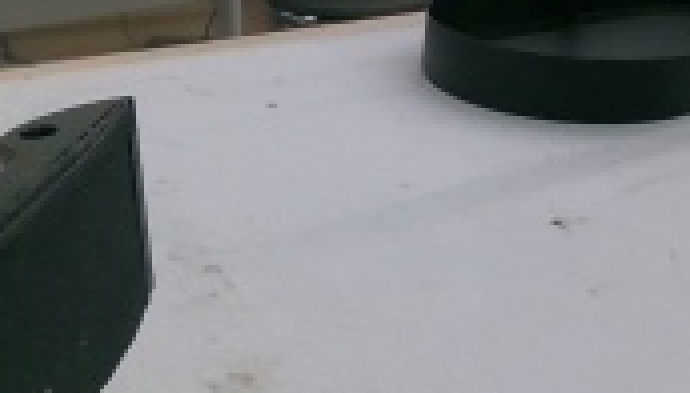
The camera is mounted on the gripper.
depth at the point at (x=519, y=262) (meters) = 0.29
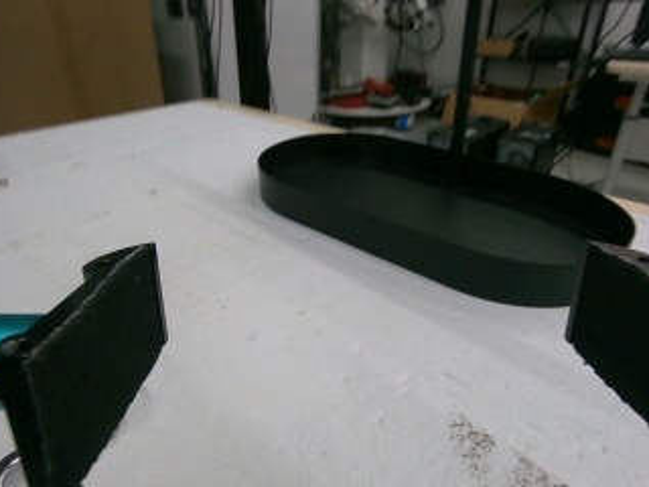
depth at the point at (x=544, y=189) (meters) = 0.36
